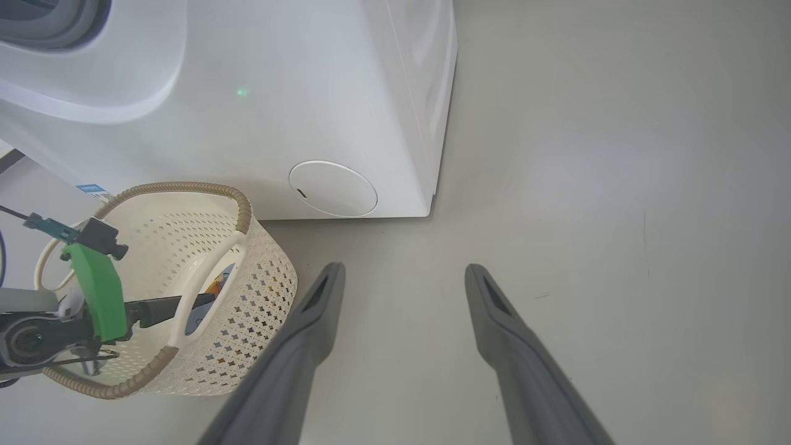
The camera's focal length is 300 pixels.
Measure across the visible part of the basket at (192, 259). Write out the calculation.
True size: about 21.8 cm
Endpoints: (150, 391), (217, 185)
Apparent size = sqrt((217 - 150)^2 + (391 - 185)^2) = 217 px
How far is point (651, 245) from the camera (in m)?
0.309
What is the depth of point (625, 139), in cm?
38.8
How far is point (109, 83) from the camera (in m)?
0.309
